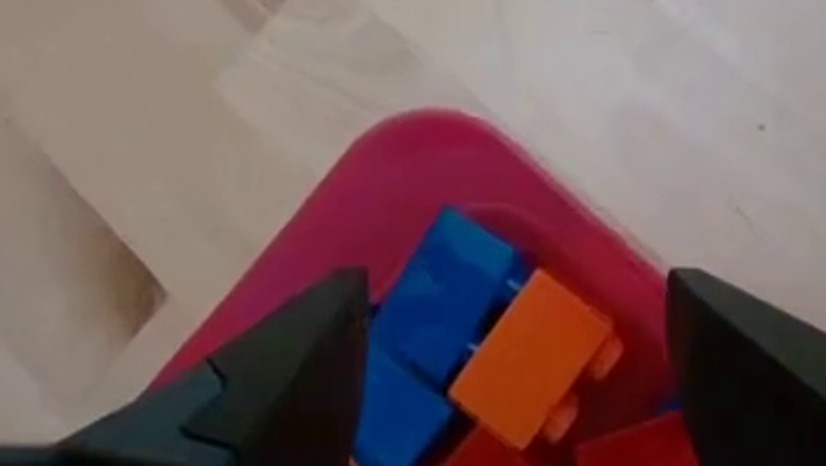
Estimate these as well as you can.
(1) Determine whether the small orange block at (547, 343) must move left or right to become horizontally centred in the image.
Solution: left
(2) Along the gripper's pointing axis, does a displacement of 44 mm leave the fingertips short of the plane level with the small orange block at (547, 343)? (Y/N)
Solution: N
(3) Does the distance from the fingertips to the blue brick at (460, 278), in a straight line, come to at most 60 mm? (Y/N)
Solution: Y
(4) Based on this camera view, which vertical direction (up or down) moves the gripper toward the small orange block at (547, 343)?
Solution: down
